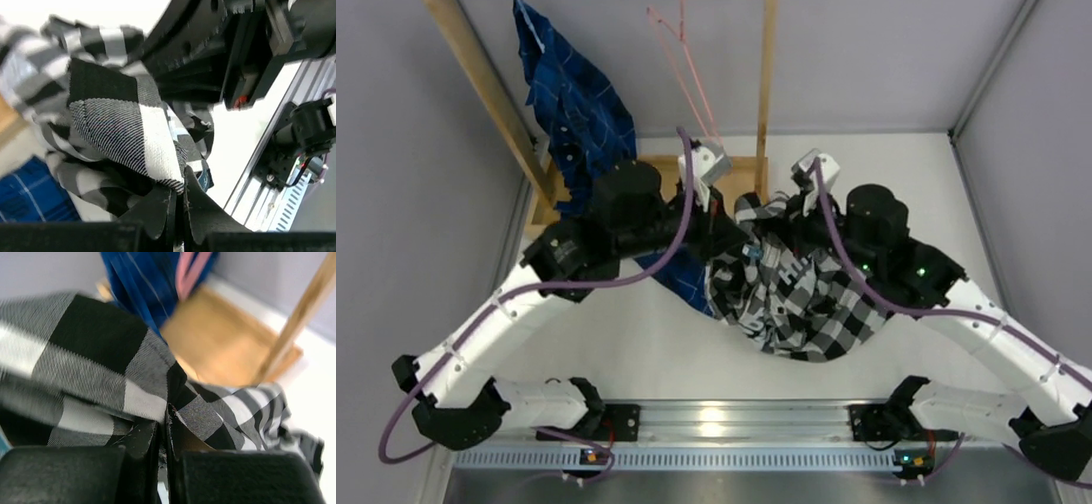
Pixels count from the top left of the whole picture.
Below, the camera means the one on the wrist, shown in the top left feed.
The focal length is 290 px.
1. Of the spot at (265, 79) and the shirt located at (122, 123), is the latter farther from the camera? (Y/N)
N
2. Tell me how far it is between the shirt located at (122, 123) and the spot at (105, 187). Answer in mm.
62 millimeters or so.
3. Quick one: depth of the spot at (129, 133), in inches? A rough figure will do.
Depth: 5 inches.
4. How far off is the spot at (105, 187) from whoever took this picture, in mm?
About 165 millimeters.
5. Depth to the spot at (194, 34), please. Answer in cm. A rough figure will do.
Its depth is about 15 centimeters.
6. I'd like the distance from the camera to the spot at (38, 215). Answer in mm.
Roughly 414 millimeters.
